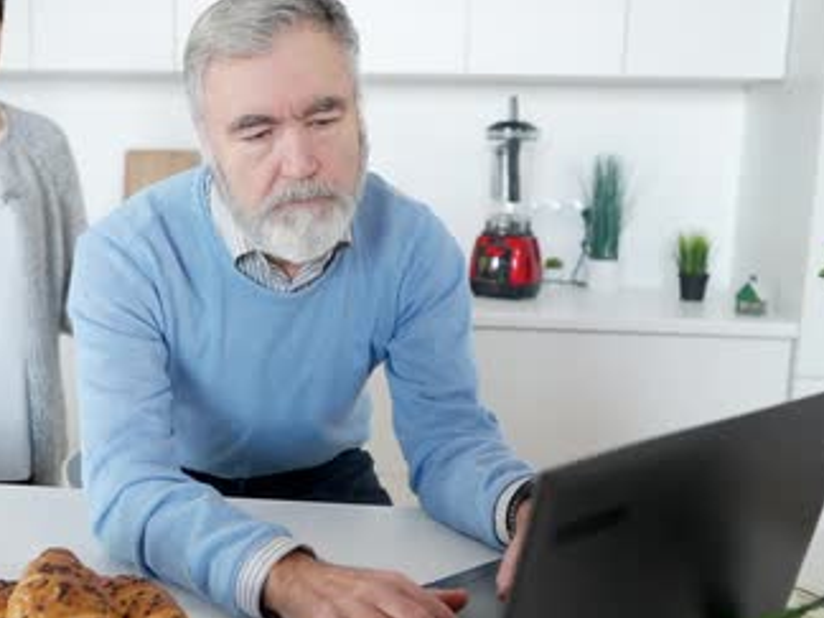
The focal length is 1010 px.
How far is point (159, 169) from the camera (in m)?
2.96
